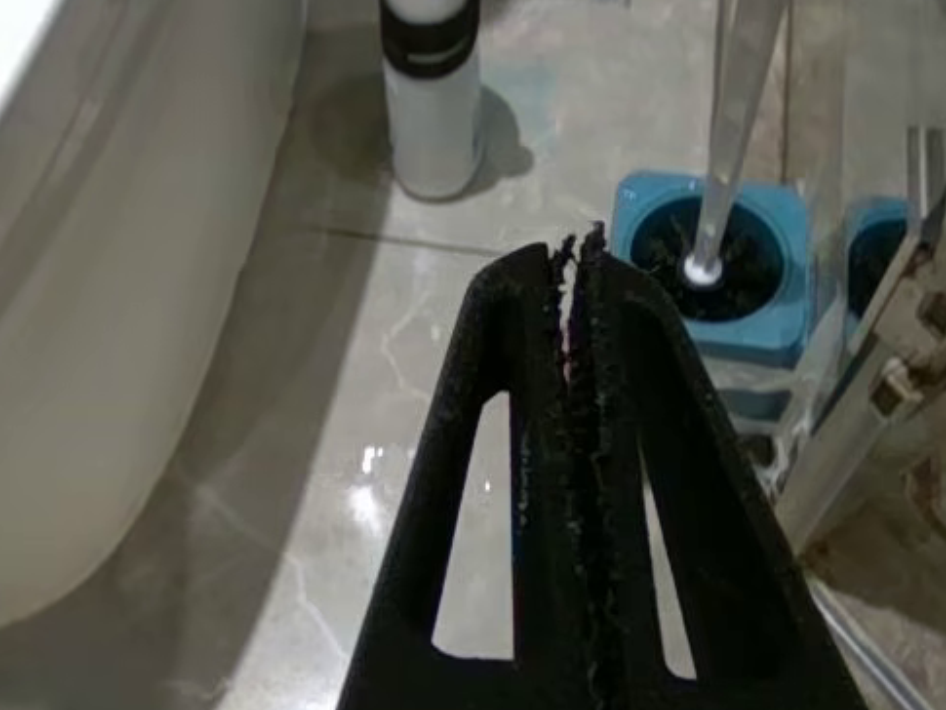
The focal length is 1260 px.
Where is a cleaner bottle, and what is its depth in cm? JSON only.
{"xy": [432, 16], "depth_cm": 71.2}
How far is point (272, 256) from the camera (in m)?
0.852
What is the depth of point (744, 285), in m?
0.629
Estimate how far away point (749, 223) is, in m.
0.650
